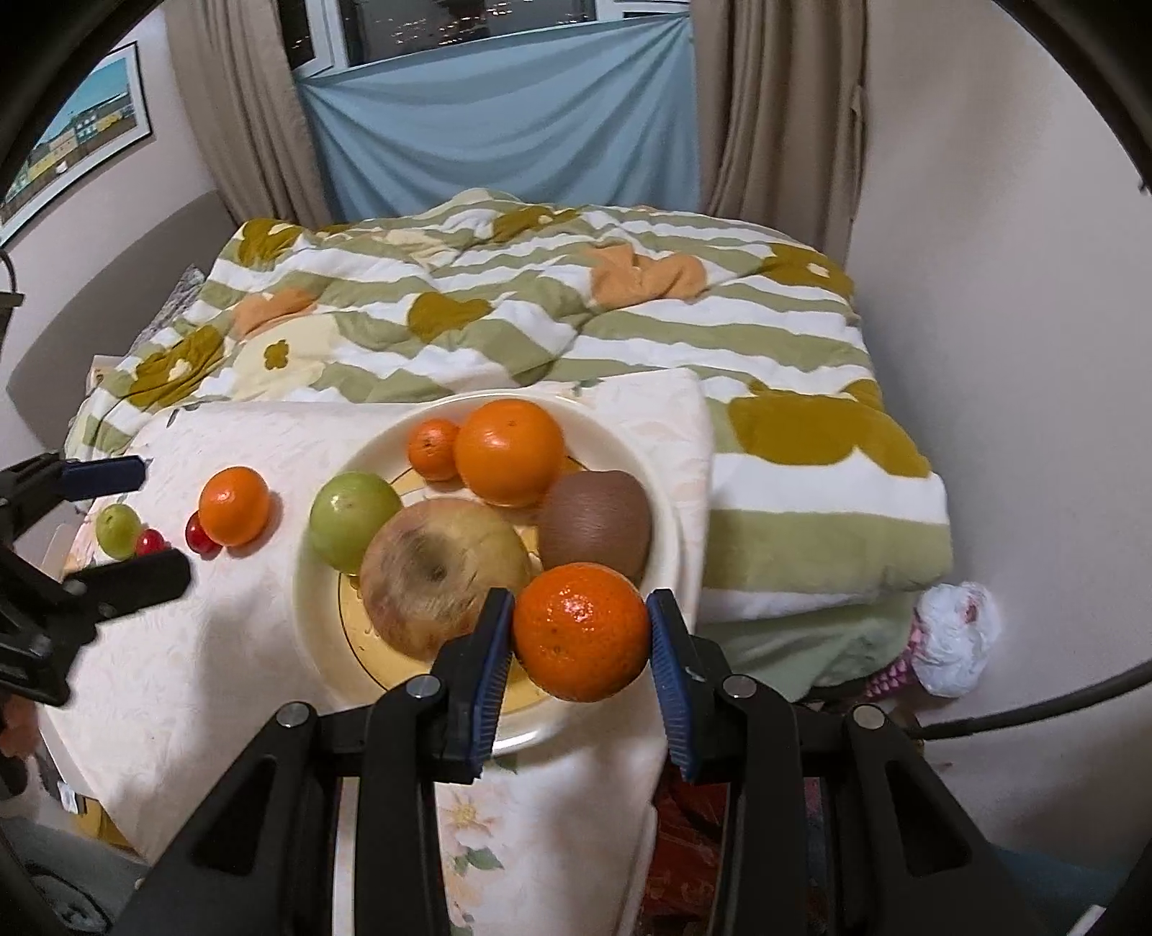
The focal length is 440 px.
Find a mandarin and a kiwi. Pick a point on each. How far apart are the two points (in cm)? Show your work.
Mandarin: pixel (582, 635), depth ≈ 10.0 cm
Kiwi: pixel (594, 515), depth ≈ 19.1 cm
Gap in the image plane ≈ 2.5 cm
Depth gap = 19.1 − 10.0 = 9.1 cm
Total distance = √(gap in the image plane² + depth gap²) = √(2.5² + 9.1²) = 9.4 cm
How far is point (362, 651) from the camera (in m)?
0.197
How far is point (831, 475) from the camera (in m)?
0.358
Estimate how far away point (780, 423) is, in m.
0.410
